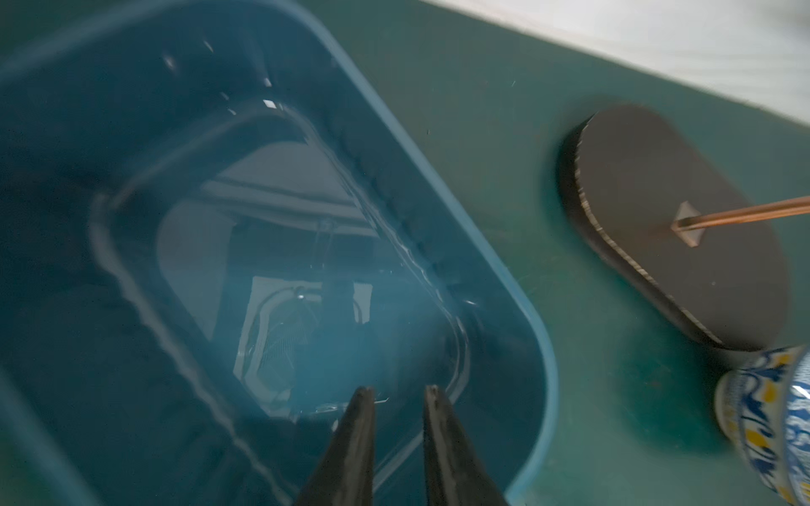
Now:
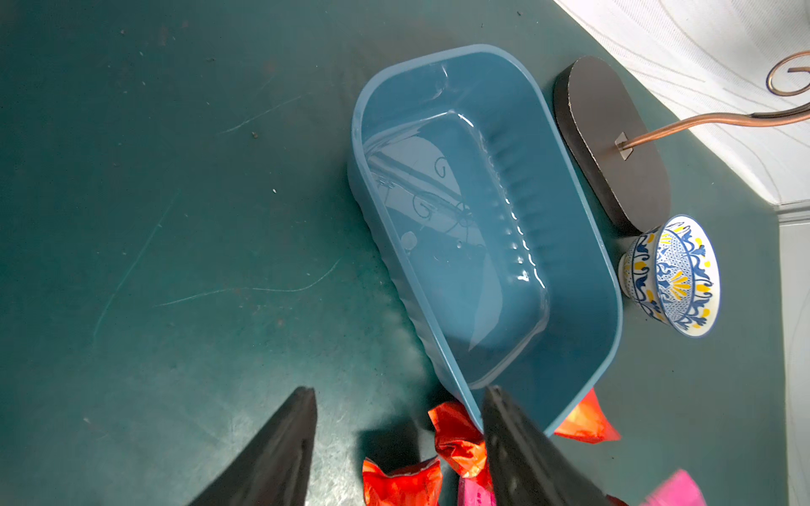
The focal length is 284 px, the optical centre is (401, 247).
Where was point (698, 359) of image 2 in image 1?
out of view
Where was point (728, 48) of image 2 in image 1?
out of view
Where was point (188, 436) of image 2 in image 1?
out of view
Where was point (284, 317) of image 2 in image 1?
out of view
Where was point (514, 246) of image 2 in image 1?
hidden
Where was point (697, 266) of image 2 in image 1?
out of view
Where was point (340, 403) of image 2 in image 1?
out of view
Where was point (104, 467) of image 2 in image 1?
out of view
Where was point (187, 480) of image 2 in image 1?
out of view
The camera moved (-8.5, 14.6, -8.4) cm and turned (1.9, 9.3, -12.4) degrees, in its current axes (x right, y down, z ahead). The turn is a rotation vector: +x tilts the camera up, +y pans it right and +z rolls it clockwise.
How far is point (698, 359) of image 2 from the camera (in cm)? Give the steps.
Match in image 1: out of view, so can't triangulate
Depth: about 37.6 cm
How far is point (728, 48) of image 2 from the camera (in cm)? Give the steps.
Match in image 1: out of view, so can't triangulate
Depth: about 35.0 cm
